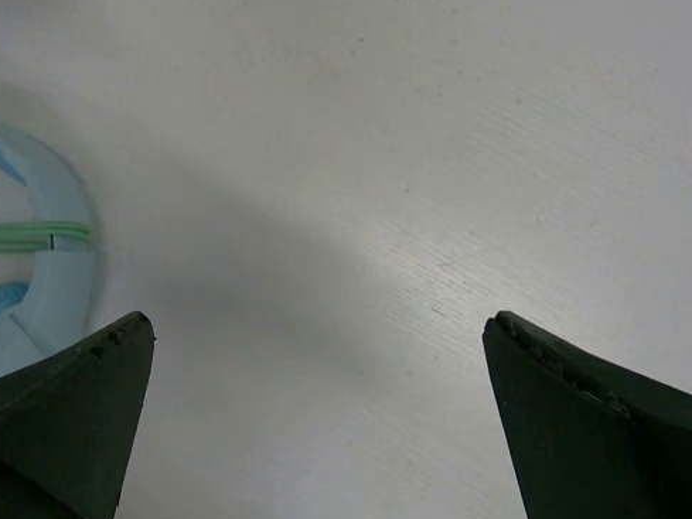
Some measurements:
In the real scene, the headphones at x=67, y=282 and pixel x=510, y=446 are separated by 28cm, point to point.
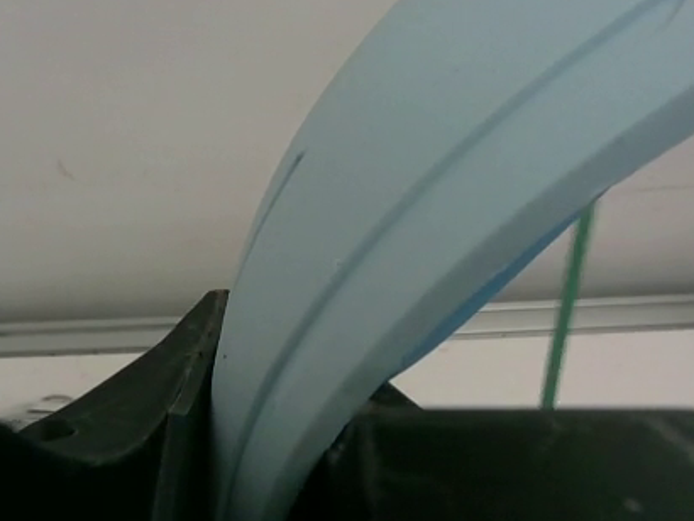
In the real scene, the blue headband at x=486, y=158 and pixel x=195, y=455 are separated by 5cm, point to point.
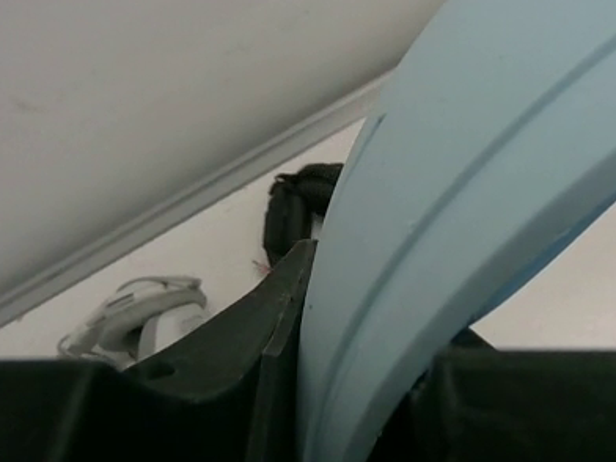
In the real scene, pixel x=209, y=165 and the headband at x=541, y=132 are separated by 80cm, point to point.
